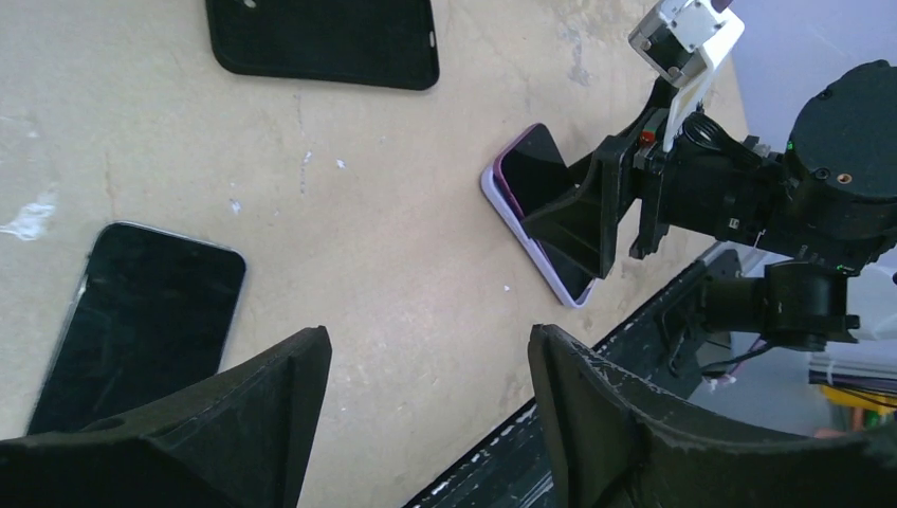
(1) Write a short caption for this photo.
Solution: Robot gripper at a lavender-cased phone
(2) What distance along the pointing axis separates the jaws from the light-edged phone at pixel (138,318) in inches? Roughly is fine.
Solution: 2
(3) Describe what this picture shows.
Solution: A black robotic arm reaches its gripper toward a phone in a lavender case on a worn beige table, with another phone and a black phone case nearby and a second gripper's jaws in the foreground.
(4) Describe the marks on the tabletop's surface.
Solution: scattered whitish specks and scuffs
